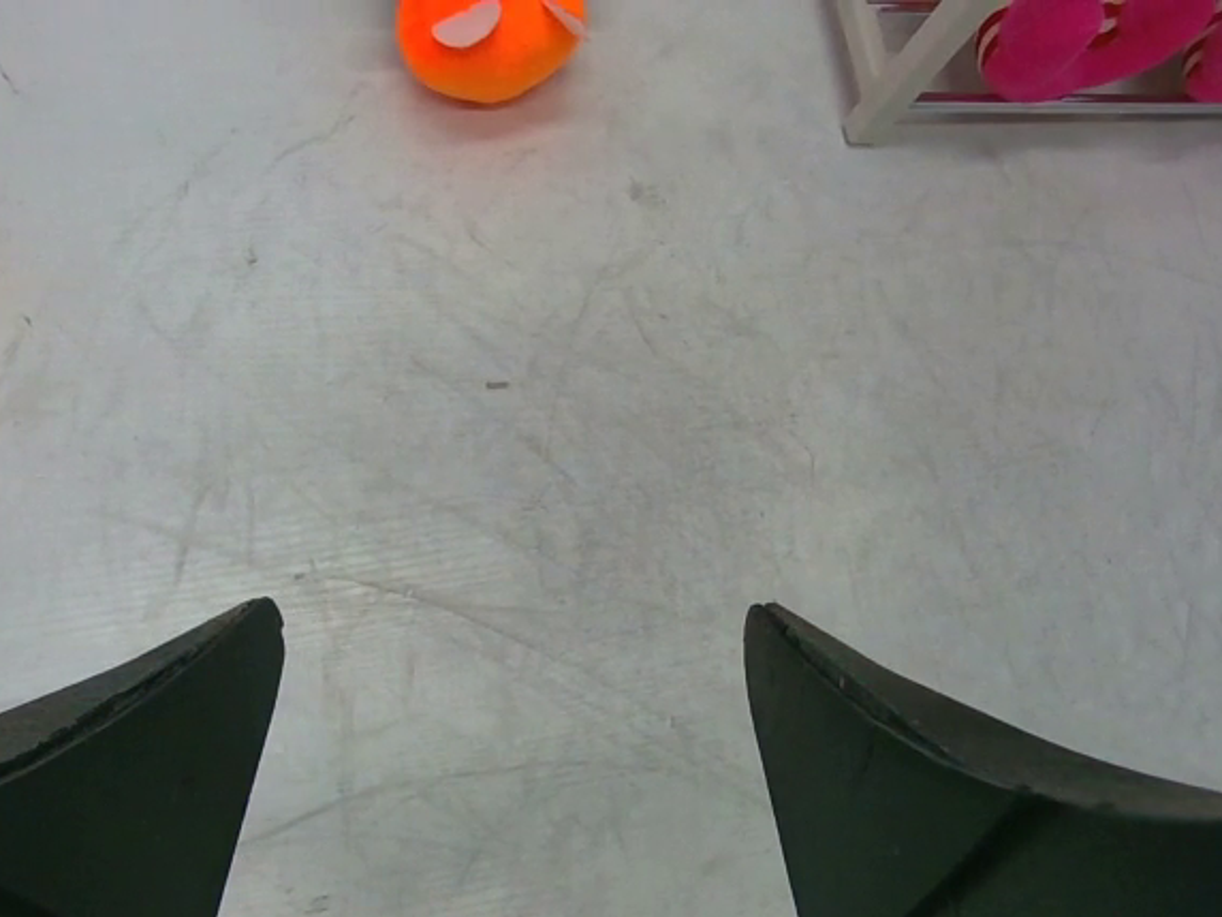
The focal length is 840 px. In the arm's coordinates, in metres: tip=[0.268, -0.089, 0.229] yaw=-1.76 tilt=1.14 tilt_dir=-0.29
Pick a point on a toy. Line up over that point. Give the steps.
Toy: at (479, 52)
Going straight down, the gripper lands at: (433, 682)
Error right in the image ≈ 0.005 m
Error up in the image ≈ 0.263 m
Image right, in the arm's axes = (cos(yaw), sin(yaw)) = (cos(-1.76), sin(-1.76)) = (-0.188, -0.982)
Image up, in the arm's axes = (-sin(yaw), cos(yaw)) = (0.982, -0.188)
Move = error right * image right + error up * image up = 0.005 * (-0.188, -0.982) + 0.263 * (0.982, -0.188) = (0.257, -0.054) m
New position = tip + move = (0.268, -0.089) + (0.257, -0.054) = (0.525, -0.143) m
Distance to move = sqrt(0.257^2 + (-0.054)^2) = 0.263 m
Lined up before the move (within 0.02 m)? 0.263 >= 0.02, so no
